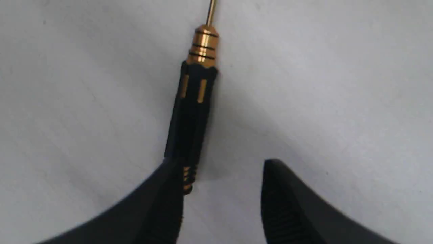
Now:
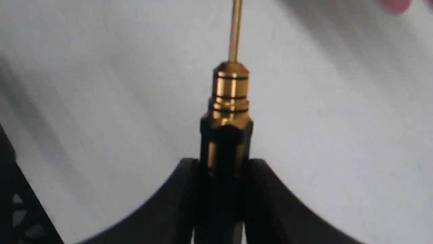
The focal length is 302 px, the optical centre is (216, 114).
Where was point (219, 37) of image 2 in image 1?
out of view
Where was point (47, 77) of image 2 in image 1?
out of view
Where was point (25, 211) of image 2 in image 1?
out of view
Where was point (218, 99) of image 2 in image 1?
moved
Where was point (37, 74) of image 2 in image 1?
out of view
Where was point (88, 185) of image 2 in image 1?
out of view
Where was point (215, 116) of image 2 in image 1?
moved
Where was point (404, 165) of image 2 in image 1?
[422, 81]
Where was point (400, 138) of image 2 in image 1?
[413, 30]
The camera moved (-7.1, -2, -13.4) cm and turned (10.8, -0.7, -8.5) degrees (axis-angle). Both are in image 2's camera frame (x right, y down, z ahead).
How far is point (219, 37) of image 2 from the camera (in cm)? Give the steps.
Match in image 1: out of view, so can't triangulate
Depth by eye ≈ 30.5 cm
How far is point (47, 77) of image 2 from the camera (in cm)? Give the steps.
Match in image 1: out of view, so can't triangulate
Depth by eye ≈ 32.6 cm
